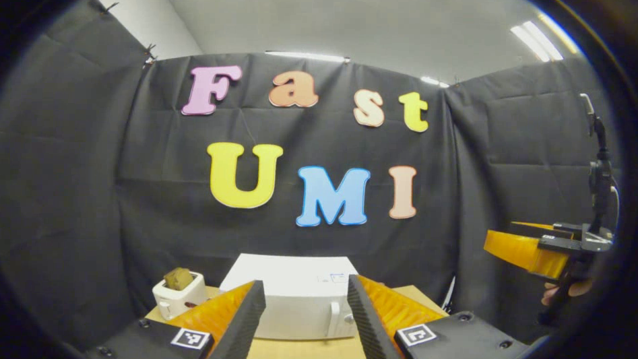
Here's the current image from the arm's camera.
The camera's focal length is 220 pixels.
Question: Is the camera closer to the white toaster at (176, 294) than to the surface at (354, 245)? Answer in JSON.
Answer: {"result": true}

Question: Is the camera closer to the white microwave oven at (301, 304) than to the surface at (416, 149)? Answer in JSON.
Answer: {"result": true}

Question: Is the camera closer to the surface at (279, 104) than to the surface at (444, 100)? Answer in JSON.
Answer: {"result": true}

